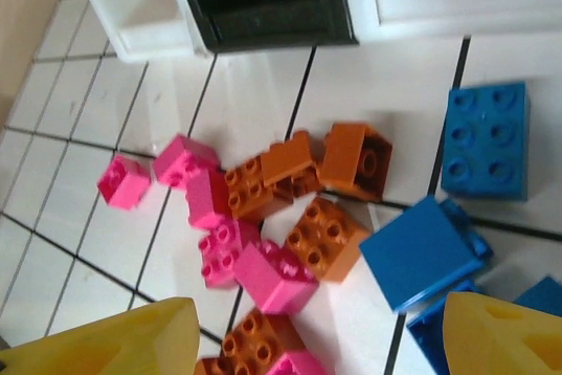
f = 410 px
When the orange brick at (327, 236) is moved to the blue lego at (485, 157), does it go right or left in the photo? Right
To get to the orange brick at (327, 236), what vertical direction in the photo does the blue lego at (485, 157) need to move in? Down
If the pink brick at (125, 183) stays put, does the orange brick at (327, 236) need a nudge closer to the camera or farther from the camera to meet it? Farther
